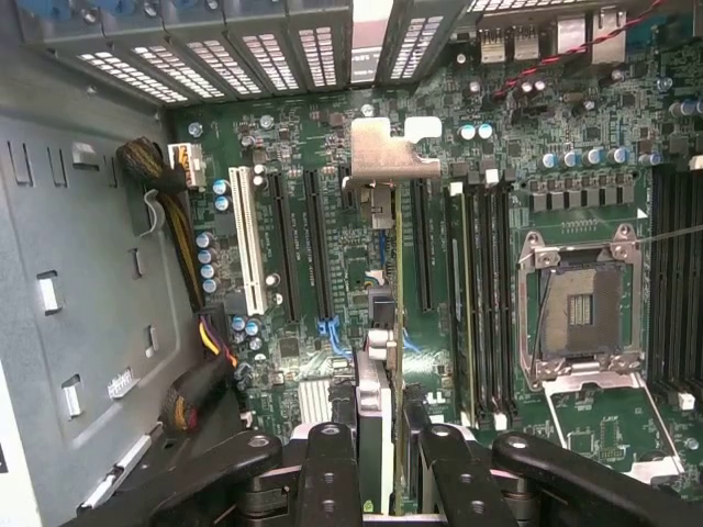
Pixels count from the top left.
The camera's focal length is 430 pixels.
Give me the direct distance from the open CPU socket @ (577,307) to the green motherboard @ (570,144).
9.8 cm
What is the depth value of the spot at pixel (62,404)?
14.5 cm
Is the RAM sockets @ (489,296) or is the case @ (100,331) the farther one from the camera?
the RAM sockets
